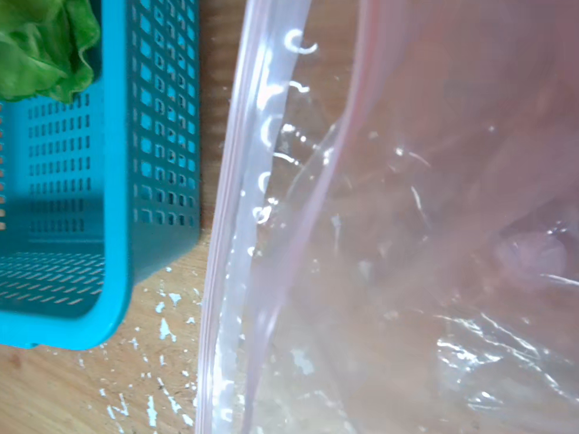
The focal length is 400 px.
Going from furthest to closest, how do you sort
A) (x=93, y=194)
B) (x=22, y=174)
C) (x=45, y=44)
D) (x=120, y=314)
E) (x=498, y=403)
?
(x=22, y=174) → (x=93, y=194) → (x=45, y=44) → (x=498, y=403) → (x=120, y=314)

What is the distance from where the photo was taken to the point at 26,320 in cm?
17.2

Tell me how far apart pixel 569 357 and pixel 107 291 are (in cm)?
18.5

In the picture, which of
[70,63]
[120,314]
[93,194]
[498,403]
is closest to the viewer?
[120,314]

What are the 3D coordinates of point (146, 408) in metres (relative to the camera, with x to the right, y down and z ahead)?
(-0.107, 0.133, 0.273)

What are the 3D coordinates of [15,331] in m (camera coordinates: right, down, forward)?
(-0.134, 0.052, 0.175)

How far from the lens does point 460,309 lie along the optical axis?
0.184 metres

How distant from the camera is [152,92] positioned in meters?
0.188

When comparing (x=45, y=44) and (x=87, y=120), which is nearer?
(x=45, y=44)

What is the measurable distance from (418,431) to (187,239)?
15.4 cm

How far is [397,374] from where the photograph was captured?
195 millimetres

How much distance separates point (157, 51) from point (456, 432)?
220mm

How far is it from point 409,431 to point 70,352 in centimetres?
26.6

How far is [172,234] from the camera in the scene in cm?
20.9

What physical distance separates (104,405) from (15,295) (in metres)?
0.130

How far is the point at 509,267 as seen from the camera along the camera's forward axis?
17.0 centimetres

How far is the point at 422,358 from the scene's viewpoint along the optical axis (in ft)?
0.626

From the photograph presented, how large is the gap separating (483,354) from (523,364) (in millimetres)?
15

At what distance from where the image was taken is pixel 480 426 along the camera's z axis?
0.180 metres

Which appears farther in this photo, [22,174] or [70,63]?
[22,174]

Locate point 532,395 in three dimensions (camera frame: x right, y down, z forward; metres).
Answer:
(0.099, 0.069, 0.171)

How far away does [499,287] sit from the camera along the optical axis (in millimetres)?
174

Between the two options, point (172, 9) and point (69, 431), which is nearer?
point (172, 9)
